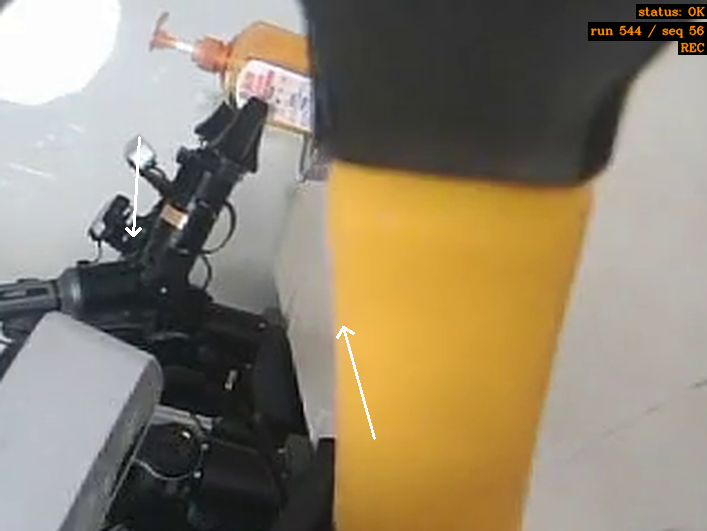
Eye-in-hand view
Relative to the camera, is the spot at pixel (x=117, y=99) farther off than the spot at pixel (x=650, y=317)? yes
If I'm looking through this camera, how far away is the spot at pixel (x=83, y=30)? about 1.8 meters
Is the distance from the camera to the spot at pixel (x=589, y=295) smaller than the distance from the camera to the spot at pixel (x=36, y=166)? yes
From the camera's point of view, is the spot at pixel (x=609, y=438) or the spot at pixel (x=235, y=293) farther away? the spot at pixel (x=235, y=293)
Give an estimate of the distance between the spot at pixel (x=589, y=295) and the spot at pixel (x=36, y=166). about 1.5 meters
